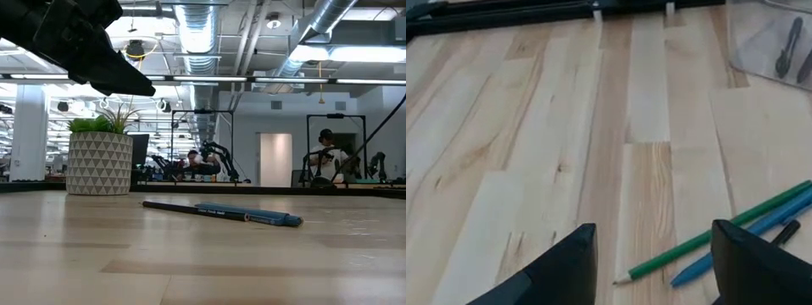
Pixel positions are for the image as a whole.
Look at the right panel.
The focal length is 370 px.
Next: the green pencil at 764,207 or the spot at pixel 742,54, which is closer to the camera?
green pencil at 764,207
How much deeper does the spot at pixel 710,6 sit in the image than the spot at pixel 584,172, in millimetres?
222
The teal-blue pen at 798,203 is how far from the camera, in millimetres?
276
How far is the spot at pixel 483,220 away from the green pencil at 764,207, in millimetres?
228
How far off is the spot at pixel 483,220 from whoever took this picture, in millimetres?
314
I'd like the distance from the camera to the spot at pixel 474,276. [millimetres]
275
